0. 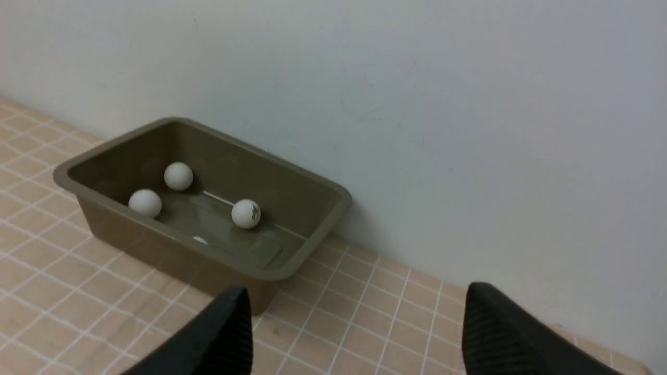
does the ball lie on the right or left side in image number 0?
left
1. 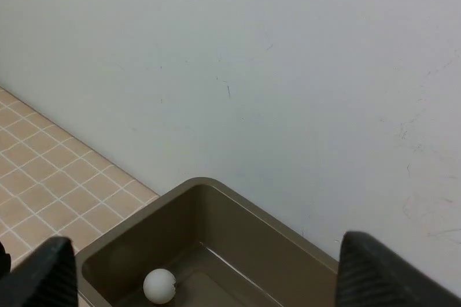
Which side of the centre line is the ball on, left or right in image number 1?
left
